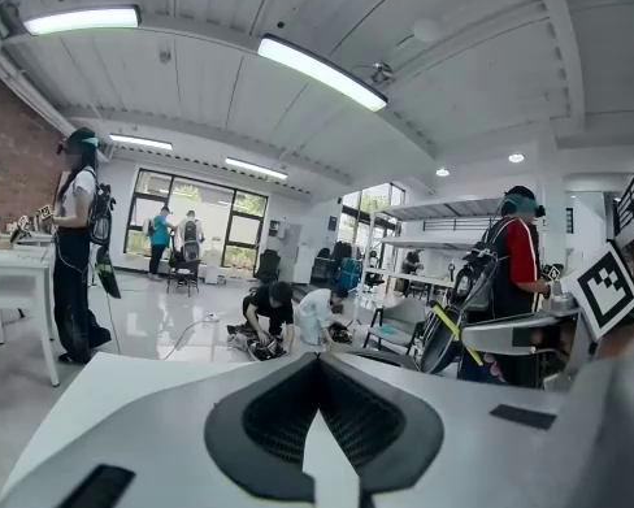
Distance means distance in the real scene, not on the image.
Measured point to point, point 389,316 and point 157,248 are 14.8 feet apart.
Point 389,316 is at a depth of 6.7 feet.
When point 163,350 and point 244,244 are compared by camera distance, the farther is point 244,244.
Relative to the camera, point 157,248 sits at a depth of 11.5 feet.
